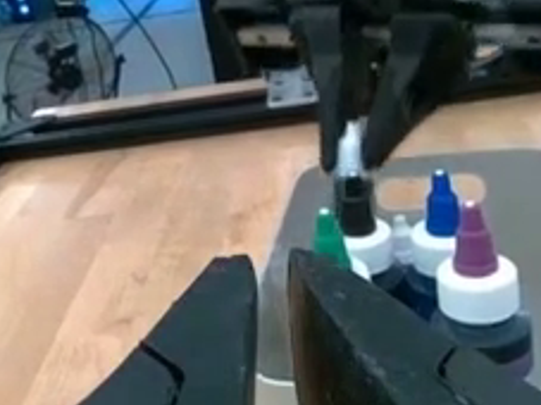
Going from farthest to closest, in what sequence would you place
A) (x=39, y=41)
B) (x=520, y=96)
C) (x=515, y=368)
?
(x=39, y=41), (x=520, y=96), (x=515, y=368)

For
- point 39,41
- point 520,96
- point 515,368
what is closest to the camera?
point 515,368

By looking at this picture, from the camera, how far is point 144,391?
0.066 metres

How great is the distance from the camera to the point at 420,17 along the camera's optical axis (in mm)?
369

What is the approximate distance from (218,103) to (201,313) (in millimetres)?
737

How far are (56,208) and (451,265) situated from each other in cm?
44.2

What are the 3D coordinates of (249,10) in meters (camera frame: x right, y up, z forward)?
(-0.012, 0.102, 0.403)

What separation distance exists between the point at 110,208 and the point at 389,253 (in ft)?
1.213

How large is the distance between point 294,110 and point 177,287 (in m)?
0.297

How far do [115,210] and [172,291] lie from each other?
153mm

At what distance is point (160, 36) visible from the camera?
3.433 metres

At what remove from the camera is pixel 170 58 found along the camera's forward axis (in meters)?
3.377

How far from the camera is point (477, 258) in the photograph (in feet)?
0.961

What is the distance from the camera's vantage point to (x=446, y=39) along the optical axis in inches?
14.37

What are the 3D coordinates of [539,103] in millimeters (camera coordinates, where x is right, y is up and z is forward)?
(241, 91, 721)

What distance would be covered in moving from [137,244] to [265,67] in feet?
0.643

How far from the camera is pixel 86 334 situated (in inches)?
18.78

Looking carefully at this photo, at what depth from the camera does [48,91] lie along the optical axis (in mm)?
3391

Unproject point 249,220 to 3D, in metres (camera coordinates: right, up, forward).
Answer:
(-0.018, -0.013, 0.586)

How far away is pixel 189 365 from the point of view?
0.236 ft

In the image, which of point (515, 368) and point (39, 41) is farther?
point (39, 41)

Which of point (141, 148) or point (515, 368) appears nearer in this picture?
point (515, 368)
